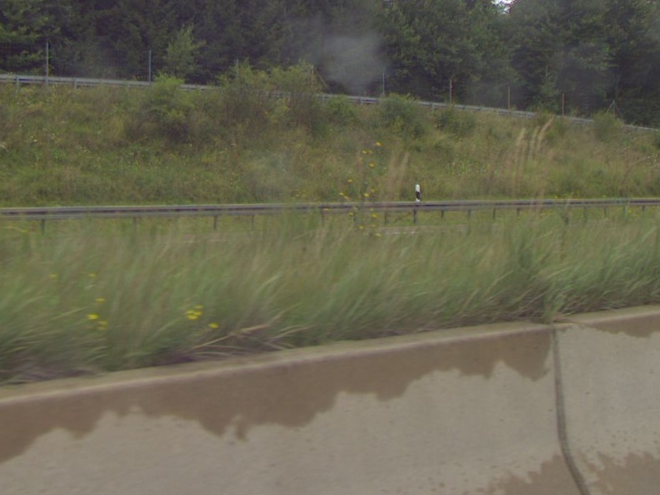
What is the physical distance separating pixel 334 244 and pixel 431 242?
1088 mm

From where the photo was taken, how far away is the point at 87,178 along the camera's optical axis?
26.9 m

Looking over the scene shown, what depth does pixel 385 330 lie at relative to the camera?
329cm

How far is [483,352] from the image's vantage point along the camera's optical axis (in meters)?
3.47

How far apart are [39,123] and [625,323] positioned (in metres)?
27.9

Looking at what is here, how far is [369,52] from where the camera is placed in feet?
177

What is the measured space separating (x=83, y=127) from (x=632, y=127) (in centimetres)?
4062

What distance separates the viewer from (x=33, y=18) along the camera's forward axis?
3727 cm

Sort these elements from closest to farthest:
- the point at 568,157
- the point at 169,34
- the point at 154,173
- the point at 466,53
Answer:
the point at 154,173
the point at 169,34
the point at 568,157
the point at 466,53

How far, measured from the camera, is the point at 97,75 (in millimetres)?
34895

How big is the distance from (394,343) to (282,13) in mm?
49699

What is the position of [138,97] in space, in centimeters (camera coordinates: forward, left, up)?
(3041, 729, 545)

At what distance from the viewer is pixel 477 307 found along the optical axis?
12.0 feet

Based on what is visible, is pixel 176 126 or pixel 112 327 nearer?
pixel 112 327

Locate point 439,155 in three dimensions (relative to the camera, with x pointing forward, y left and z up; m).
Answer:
(40.92, -5.13, 4.31)

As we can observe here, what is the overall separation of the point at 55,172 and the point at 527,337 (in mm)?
25055

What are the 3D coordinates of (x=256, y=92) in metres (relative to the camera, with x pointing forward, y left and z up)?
(36.47, 3.30, 6.69)

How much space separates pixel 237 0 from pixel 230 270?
161 ft

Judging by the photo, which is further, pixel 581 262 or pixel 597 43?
pixel 597 43

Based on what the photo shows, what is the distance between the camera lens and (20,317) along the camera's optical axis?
2.45 metres

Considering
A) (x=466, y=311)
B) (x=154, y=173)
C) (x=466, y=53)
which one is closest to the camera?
(x=466, y=311)

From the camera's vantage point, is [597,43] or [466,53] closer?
[466,53]

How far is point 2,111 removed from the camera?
28.9 metres
